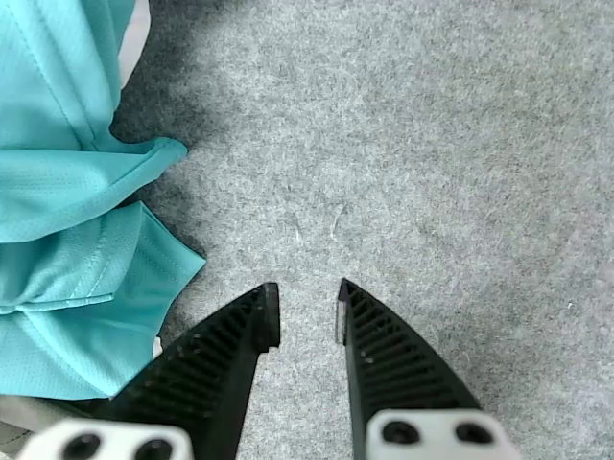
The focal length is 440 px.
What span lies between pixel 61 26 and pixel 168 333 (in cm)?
16.6

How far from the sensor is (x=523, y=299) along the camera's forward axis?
238mm

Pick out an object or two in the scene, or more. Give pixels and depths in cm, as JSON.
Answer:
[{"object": "crumpled teal shirt", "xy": [67, 192], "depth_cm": 15.6}]

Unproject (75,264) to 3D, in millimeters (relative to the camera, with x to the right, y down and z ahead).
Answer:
(-87, 16, 173)

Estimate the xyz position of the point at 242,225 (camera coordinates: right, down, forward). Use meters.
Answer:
(-0.028, 0.001, 0.230)

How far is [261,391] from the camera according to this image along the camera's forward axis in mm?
251

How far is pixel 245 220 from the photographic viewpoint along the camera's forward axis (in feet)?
0.75

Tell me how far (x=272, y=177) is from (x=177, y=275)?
7.2cm

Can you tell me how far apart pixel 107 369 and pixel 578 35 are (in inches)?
10.32

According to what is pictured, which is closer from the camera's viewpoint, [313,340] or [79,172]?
[79,172]

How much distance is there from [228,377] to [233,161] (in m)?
0.15

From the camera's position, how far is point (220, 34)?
0.21 meters

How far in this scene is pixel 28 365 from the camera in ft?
0.54

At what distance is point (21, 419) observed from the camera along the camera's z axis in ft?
0.62

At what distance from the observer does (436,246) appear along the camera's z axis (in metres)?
0.23

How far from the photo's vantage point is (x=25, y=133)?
157mm

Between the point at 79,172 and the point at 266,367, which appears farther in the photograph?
the point at 266,367

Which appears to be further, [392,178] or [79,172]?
[392,178]
